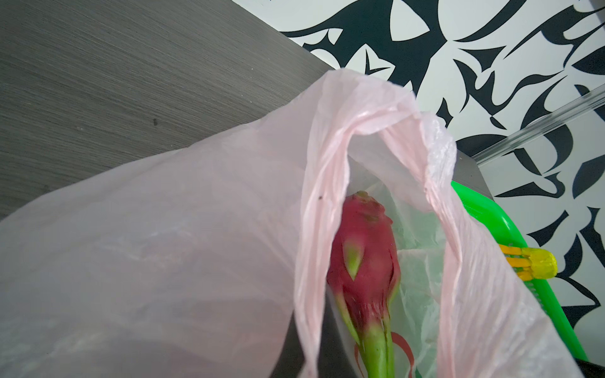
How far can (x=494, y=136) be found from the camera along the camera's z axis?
752 mm

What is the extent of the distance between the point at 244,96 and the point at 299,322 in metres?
0.318

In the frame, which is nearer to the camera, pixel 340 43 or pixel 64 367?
pixel 64 367

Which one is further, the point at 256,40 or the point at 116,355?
the point at 256,40

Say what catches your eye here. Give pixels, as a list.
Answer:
- plastic bag (164, 245)
- magenta dragon fruit (360, 261)

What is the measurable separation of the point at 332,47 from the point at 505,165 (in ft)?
2.424

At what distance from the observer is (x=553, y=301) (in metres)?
0.352

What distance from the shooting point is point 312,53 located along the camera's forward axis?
52.8 cm

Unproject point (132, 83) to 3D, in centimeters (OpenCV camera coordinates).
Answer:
(-20.3, -10.3, 24.0)

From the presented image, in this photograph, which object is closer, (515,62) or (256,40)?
(256,40)

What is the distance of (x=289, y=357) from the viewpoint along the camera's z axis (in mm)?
61

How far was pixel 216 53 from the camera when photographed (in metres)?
0.334

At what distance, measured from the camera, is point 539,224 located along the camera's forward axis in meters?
0.648

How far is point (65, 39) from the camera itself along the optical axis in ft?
0.731

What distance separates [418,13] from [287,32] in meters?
0.296

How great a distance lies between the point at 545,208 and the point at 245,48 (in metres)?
0.929

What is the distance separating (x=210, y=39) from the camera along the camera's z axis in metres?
0.340

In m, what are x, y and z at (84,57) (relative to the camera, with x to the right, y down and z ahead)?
(-0.242, -0.123, 0.225)
